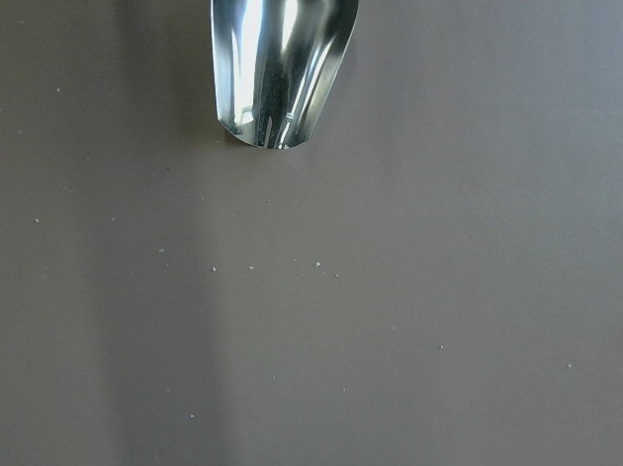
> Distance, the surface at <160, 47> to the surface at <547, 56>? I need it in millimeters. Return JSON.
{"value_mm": 289}
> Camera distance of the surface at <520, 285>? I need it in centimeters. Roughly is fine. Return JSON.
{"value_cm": 37}
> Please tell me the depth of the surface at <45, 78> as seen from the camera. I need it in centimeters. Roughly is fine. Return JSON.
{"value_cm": 33}
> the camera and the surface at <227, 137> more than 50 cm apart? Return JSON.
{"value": false}
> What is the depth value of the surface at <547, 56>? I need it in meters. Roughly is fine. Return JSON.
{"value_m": 0.34}
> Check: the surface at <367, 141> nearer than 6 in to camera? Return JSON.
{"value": false}
